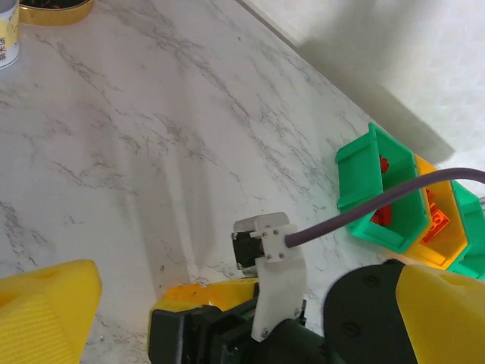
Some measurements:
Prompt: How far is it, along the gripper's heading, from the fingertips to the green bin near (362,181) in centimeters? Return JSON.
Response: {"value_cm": 33.1}

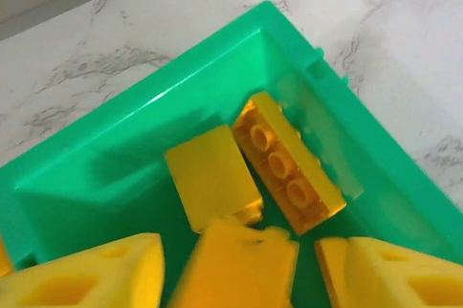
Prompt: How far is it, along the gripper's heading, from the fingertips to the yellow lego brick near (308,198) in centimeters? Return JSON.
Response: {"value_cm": 6.8}

